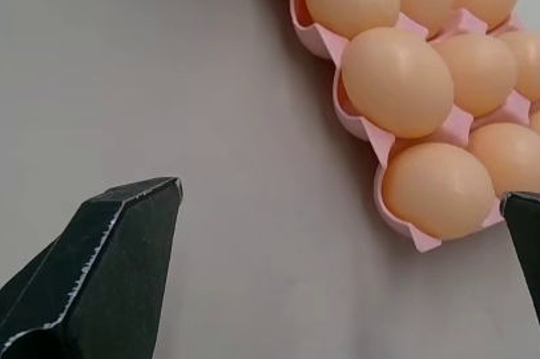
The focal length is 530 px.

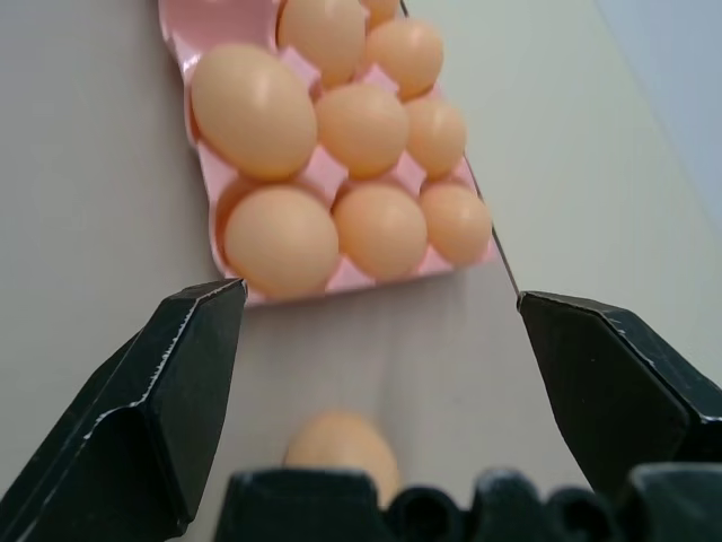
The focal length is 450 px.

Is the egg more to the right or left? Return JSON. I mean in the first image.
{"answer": "right"}
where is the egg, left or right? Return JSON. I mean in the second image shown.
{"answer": "left"}
